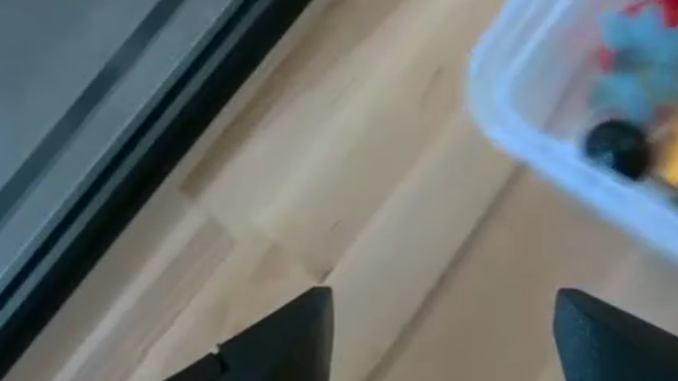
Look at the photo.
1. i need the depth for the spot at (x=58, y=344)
Maybe 25.5 cm.
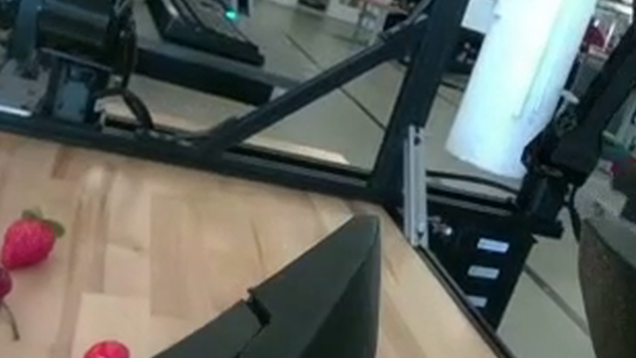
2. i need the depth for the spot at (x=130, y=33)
Maybe 70.3 cm.
